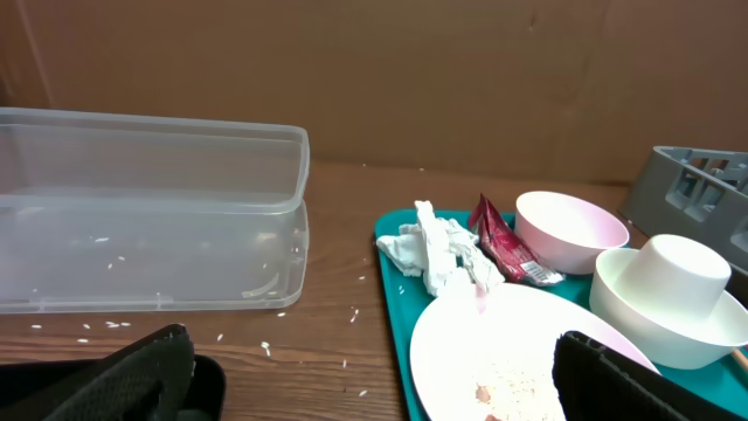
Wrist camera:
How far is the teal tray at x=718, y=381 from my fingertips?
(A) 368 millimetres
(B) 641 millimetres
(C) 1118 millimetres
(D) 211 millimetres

(A)

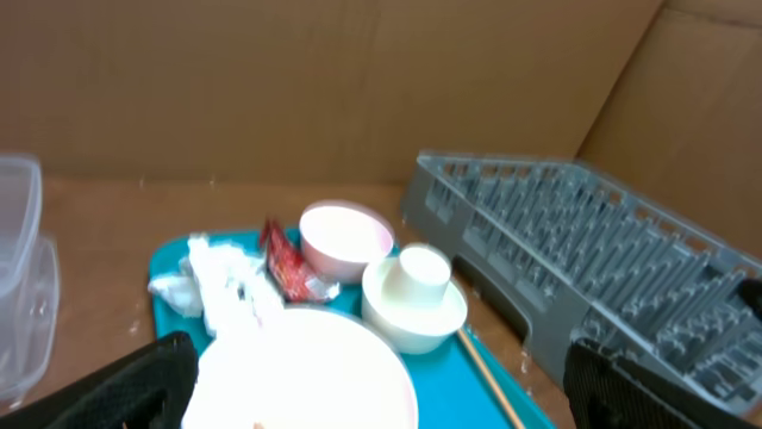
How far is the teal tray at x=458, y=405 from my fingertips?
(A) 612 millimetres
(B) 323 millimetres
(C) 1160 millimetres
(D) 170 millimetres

(B)

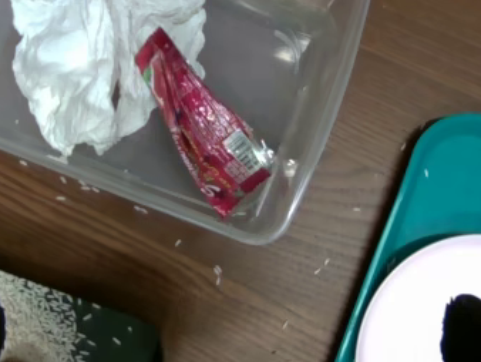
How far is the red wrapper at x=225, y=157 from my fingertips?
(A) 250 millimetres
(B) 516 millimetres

(A)

